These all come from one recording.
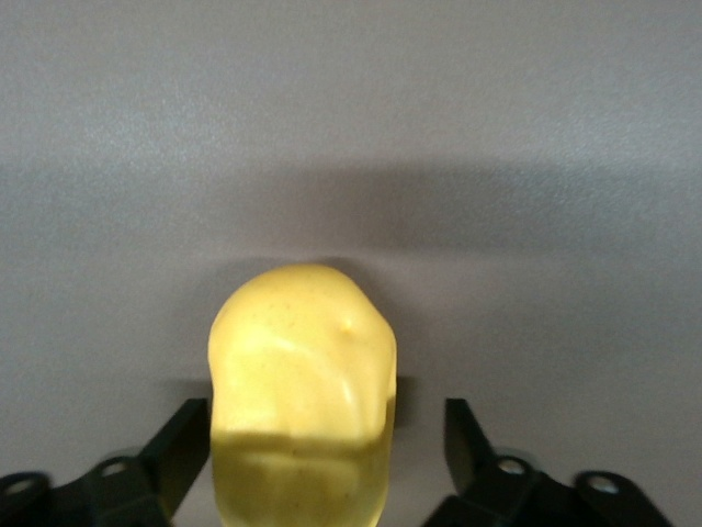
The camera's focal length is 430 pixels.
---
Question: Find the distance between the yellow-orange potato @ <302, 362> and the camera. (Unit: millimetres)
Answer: 119mm

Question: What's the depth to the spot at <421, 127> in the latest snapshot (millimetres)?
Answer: 140mm

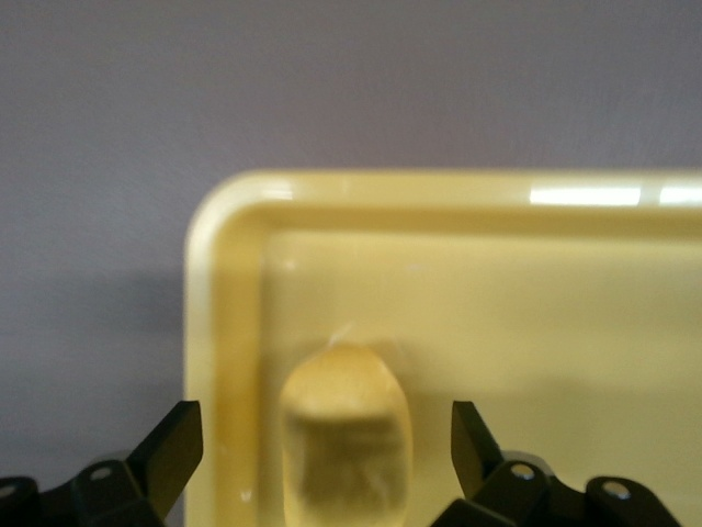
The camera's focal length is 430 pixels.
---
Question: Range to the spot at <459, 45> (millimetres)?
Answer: 197mm

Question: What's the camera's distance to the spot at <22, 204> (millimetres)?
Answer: 250mm

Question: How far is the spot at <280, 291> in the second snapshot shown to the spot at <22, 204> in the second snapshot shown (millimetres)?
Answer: 168mm

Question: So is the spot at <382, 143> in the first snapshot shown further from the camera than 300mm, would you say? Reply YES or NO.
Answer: NO

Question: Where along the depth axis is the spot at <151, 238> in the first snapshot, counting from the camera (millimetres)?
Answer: 145mm

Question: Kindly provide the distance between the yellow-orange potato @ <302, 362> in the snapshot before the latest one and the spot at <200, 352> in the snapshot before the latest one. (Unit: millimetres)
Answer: 54mm

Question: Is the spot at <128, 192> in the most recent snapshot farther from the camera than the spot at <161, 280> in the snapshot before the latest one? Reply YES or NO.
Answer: YES

